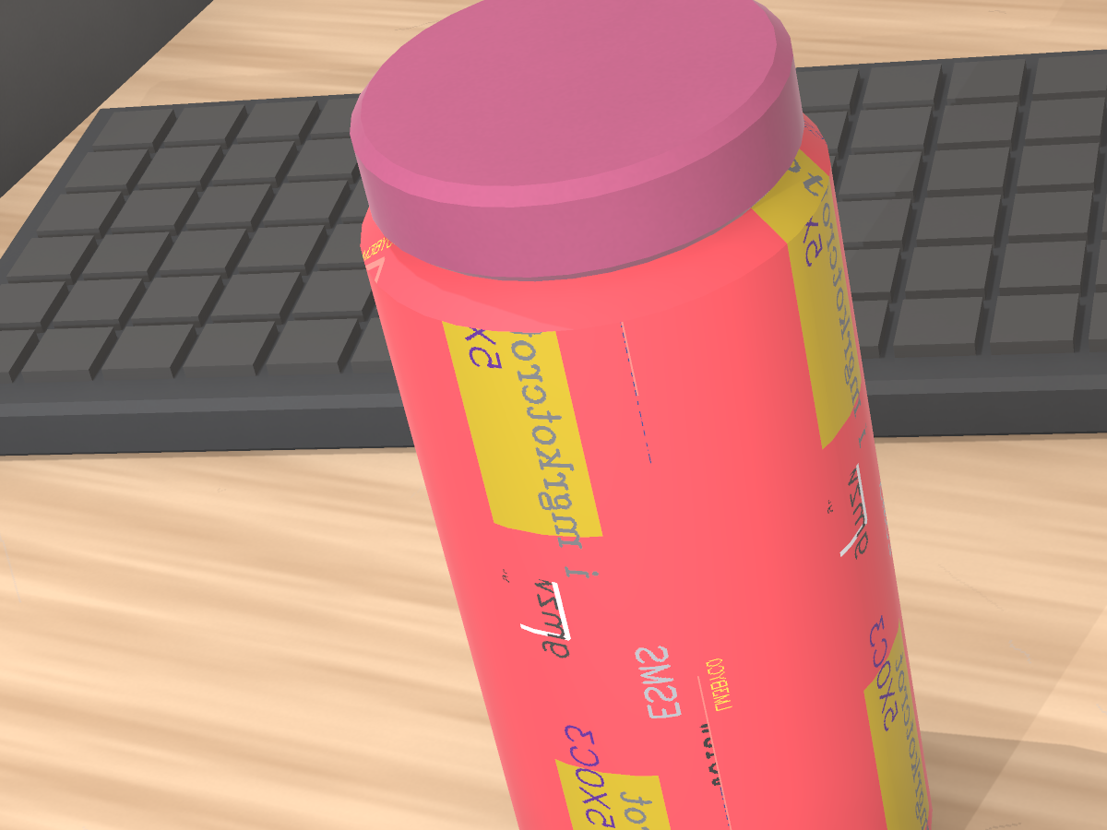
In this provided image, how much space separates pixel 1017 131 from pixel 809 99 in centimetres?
5.0

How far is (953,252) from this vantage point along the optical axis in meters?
0.582

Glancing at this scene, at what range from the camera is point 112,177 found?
2.224ft

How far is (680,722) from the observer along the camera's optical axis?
416 millimetres

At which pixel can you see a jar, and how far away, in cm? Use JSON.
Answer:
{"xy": [643, 414], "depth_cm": 38.4}

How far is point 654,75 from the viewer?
0.387 m

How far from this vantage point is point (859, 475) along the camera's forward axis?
415 mm

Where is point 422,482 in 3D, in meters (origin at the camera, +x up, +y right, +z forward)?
(-0.014, -0.027, 0.582)

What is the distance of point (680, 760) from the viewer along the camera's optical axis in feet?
1.379

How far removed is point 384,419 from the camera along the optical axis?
58.7 cm

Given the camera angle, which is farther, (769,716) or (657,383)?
(769,716)

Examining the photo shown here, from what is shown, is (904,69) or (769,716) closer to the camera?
(769,716)

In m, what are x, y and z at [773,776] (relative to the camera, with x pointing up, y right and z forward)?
(-0.054, 0.033, 0.425)

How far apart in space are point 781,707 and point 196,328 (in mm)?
239

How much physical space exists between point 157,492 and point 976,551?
17.6 cm

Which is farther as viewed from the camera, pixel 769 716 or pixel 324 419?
pixel 324 419

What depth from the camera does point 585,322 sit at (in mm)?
376

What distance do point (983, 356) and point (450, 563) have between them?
167 millimetres
